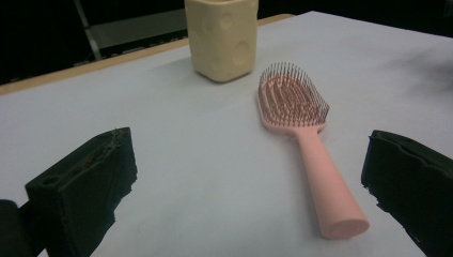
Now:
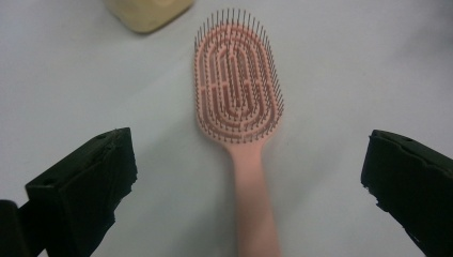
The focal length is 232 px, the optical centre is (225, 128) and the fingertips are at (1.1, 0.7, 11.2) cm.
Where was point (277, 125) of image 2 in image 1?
[325, 123]
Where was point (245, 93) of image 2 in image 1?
[297, 108]
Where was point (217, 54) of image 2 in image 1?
[275, 87]
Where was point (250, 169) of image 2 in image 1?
[313, 141]
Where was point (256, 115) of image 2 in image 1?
[308, 117]
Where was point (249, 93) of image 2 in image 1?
[300, 108]
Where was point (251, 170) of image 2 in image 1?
[315, 142]
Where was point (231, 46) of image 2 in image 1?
[285, 84]
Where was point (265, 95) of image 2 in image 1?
[313, 109]
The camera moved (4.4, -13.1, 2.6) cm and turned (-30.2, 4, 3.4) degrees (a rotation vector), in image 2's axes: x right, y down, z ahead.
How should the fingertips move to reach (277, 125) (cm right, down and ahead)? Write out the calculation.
In image 1: (325, 123)
Lens distortion: small
Corrected for the turn = (325, 123) rotated by (30.2, -4, -3.4) degrees = (317, -18)
Disparity in y = -18 - 125 = -143 px
Pixels from centre = -18 - 128 = -146 px
Depth = (focal length × move down - pixels from centre × move ahead) / disparity = (232 × (-13.1) - (-146) × 2.6) / (-143) = (-3039.2 - (-379.6)) / (-143) = -2659.6 / (-143) = 18.6 cm
Right of the camera = (x - centre x) × depth / focal length = (277 - 225) × 18.6 / 232 = 4.2 cm
Down from the camera = (y - centre y) × depth / focal length = (125 - 128) × 18.6 / 232 = -0.2 cm
Offset = (right, down, depth) - fingertips = (4.2, -0.2, 18.6) - (1.1, 0.7, 11.2) = (3.1, -0.9, 7.4) cm
Between the fingers? no
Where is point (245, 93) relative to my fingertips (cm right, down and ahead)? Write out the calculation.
In image 1: (297, 108)
Lens distortion: small
Corrected for the turn = (297, 108) rotated by (30.2, -4, -3.4) degrees = (287, -38)
Disparity in y = -38 - 93 = -131 px
Pixels from centre = -38 - 128 = -166 px
Depth = (focal length × move down - pixels from centre × move ahead) / disparity = (232 × (-13.1) - (-166) × 2.6) / (-131) = (-3039.2 - (-431.6)) / (-131) = -2607.6 / (-131) = 19.9 cm
Right of the camera = (x - centre x) × depth / focal length = (245 - 225) × 19.9 / 232 = 1.7 cm
Down from the camera = (y - centre y) × depth / focal length = (93 - 128) × 19.9 / 232 = -3.0 cm
Offset = (right, down, depth) - fingertips = (1.7, -3.0, 19.9) - (1.1, 0.7, 11.2) = (0.6, -3.7, 8.7) cm
Between the fingers? no
